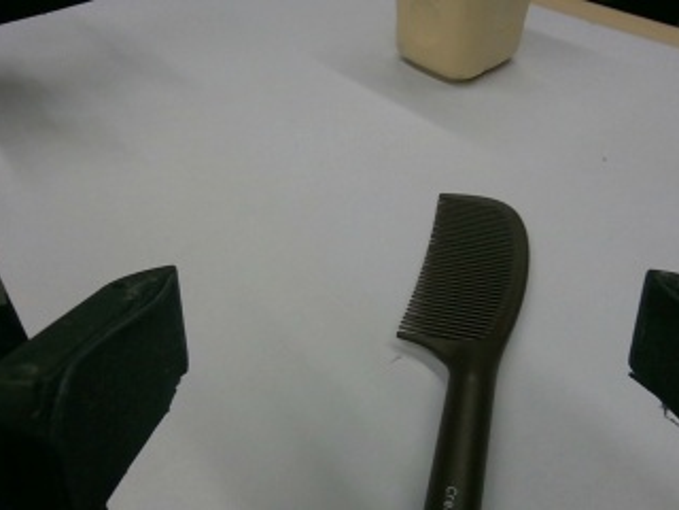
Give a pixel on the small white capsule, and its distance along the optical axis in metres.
The camera can't see the small white capsule from here.
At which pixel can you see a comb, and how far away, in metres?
(x=472, y=279), 0.22 m
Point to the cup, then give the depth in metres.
(x=461, y=32), 0.32 m
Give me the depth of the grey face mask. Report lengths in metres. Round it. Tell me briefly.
I can't spot any grey face mask.
